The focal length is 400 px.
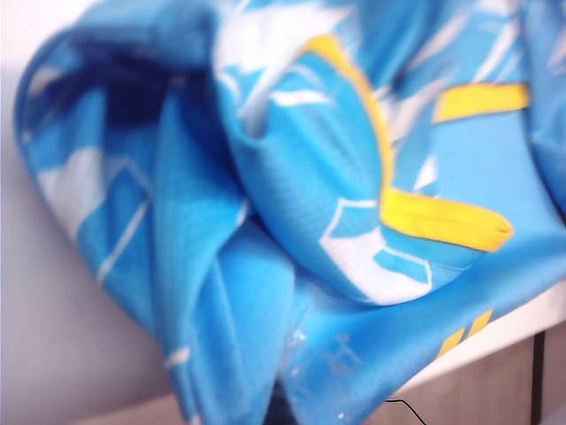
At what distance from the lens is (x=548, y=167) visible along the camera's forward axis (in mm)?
271

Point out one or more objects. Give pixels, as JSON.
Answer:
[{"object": "bunched jersey", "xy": [292, 222]}]

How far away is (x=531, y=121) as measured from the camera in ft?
0.88
